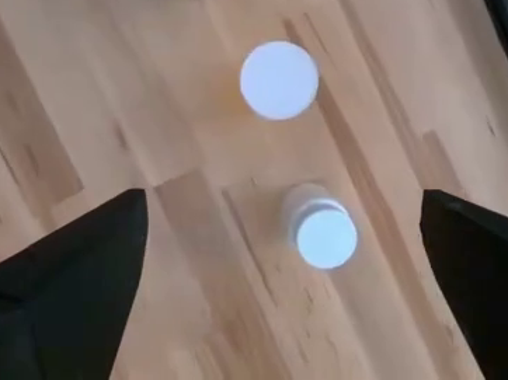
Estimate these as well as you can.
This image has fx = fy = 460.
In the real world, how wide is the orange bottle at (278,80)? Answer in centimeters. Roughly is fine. 4 centimetres
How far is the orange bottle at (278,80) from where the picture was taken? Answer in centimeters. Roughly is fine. 26 centimetres
